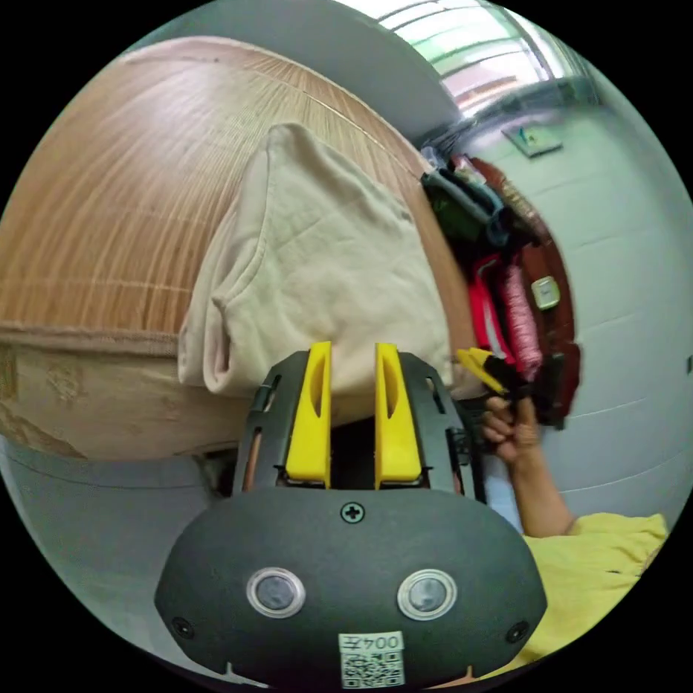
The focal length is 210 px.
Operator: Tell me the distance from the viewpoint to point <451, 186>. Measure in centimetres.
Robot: The distance between the lens and point <451, 186> is 73.7cm.
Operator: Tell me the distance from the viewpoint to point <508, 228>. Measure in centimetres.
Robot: The distance between the lens and point <508, 228> is 82.9cm.
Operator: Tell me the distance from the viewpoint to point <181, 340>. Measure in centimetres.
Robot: The distance between the lens and point <181, 340> is 14.1cm.
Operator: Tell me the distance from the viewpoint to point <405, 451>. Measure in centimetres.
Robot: The distance between the lens and point <405, 451> is 6.7cm.
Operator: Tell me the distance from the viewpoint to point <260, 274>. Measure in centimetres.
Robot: The distance between the lens and point <260, 274> is 15.4cm.
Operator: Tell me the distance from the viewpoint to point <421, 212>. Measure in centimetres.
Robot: The distance between the lens and point <421, 212> is 71.8cm.
